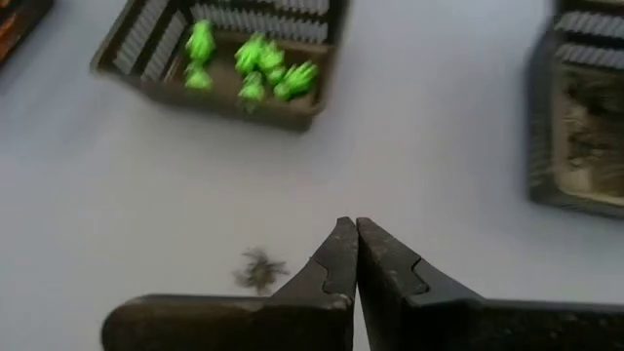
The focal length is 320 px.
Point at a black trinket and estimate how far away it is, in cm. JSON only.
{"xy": [259, 270], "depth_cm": 21.0}
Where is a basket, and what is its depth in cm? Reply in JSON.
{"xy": [224, 97], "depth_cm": 20.9}
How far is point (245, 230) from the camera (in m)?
0.219
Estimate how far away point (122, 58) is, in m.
0.220
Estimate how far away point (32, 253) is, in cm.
21.4
